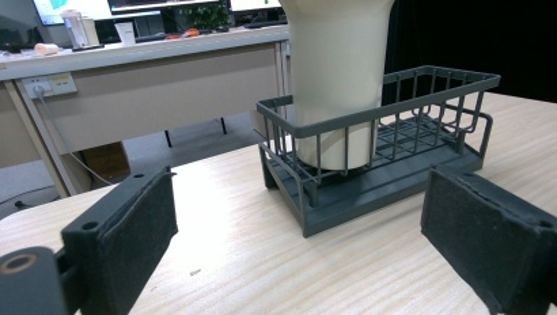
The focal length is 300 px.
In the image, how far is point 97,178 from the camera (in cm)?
166.4

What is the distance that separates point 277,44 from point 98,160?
1.195 metres

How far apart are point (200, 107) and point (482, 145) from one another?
4.445ft

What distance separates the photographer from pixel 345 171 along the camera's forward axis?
0.265m

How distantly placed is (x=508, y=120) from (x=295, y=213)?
0.402m

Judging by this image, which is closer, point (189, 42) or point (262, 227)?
point (262, 227)

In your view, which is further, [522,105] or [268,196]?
[522,105]

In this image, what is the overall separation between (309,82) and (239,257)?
0.157 m

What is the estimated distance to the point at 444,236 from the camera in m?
0.085

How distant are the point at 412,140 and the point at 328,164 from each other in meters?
0.142

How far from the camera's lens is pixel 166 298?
218 mm

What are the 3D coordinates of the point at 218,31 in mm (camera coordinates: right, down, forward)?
(-318, -661, 1541)

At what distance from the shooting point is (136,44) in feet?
4.422

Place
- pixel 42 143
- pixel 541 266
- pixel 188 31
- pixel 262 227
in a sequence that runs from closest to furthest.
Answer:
pixel 541 266
pixel 262 227
pixel 42 143
pixel 188 31

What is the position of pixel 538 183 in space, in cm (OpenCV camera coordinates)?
(26.7, 2.7, 30.2)

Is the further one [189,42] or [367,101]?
[189,42]

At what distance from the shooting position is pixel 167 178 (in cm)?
8.9

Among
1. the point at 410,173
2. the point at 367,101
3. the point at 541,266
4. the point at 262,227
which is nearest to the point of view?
the point at 541,266

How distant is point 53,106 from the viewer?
4.005 ft

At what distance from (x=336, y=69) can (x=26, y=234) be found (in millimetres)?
350

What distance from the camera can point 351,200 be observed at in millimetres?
280

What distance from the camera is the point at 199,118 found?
152.0 cm

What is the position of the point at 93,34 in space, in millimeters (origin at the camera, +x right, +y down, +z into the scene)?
(-911, -604, 1426)
